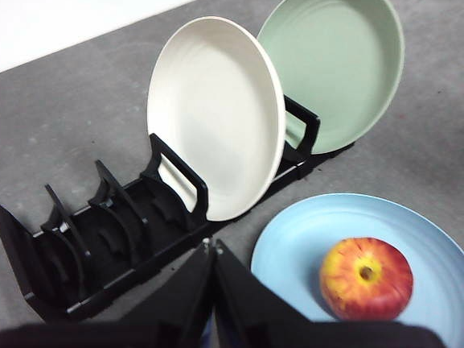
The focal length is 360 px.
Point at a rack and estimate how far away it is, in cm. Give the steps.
Pixel: (88, 255)
Endpoints: (14, 272), (207, 187)
Span in pixels = sqrt((207 - 14)^2 + (272 - 187)^2) = 211 px
Physical span ≈ 18.0 cm
Distance = focal length * physical span / span in pixels = 360 * 18.0 / 211 = 30.7 cm
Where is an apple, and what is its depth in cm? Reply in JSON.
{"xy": [366, 281], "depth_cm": 29.2}
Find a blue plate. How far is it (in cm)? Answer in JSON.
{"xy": [293, 245], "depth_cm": 38.6}
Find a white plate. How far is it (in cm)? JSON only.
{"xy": [216, 108], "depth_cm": 38.6}
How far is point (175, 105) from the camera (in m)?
0.430
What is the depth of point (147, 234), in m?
0.345
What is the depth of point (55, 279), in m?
0.357
